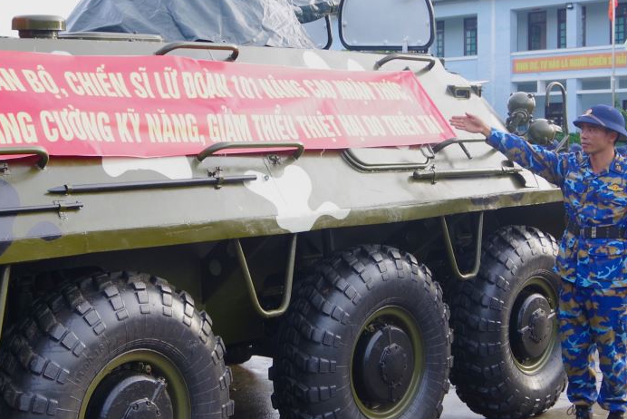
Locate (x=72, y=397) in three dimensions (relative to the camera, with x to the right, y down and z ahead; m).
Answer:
(-0.78, 0.61, 3.86)

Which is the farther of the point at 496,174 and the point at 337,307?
the point at 496,174

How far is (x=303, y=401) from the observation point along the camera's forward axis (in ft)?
16.1

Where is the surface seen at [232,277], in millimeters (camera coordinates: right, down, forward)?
(-340, 286, 5009)

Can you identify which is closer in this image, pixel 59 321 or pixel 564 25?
pixel 59 321

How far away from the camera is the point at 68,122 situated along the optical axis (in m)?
4.18

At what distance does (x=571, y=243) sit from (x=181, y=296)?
7.23 ft

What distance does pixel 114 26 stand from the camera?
5.72 metres

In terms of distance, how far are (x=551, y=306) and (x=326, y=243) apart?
61.8 inches

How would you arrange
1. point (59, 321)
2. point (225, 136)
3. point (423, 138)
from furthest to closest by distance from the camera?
point (423, 138) → point (225, 136) → point (59, 321)

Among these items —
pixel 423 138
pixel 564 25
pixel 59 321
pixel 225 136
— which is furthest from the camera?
pixel 564 25

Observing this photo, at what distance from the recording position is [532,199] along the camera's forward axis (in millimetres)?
5987

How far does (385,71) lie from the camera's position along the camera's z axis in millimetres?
5814

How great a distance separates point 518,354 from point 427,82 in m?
1.47

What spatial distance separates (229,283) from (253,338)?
0.45m

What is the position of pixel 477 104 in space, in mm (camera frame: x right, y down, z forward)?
(857, -549, 6253)

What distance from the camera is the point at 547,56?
33.0 meters

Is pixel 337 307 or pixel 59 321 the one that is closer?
pixel 59 321

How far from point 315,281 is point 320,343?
0.28 metres

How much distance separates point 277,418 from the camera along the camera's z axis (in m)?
6.31

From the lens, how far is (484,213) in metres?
6.00

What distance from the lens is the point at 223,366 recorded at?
174 inches

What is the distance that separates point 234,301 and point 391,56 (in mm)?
1601
